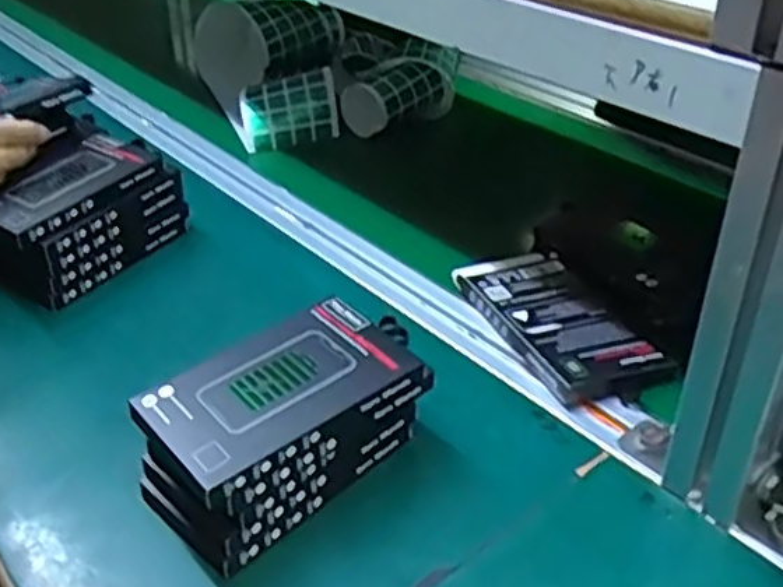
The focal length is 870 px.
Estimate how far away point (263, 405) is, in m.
0.440
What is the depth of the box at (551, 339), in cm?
57.3
